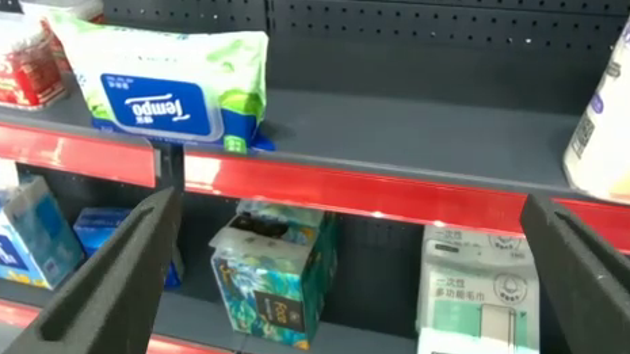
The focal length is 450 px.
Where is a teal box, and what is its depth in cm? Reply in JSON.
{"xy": [12, 227], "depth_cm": 63.9}
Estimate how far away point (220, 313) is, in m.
0.705
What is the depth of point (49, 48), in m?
0.444
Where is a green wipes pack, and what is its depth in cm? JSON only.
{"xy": [172, 84], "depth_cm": 35.6}
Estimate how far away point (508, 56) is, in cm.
54.8
